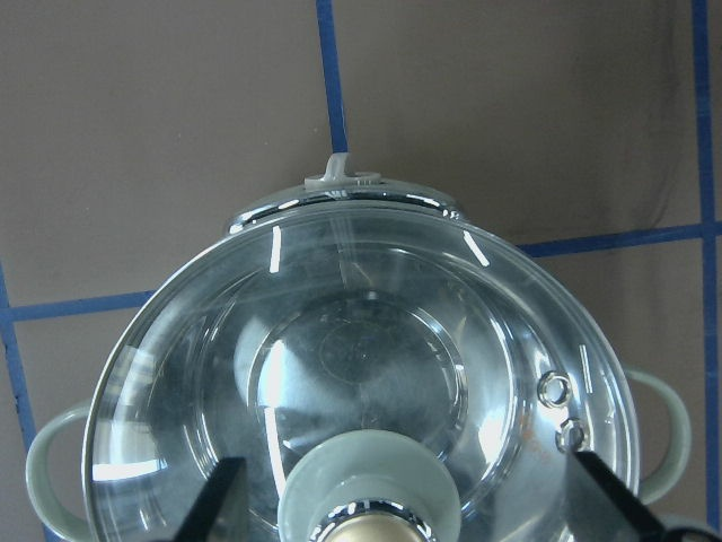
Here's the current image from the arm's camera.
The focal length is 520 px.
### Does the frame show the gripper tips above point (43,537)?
yes

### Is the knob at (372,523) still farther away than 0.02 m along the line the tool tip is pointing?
no

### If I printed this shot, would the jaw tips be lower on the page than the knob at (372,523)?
no

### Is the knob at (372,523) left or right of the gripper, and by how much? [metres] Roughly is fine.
left by 0.01

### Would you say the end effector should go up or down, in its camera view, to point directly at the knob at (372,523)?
down

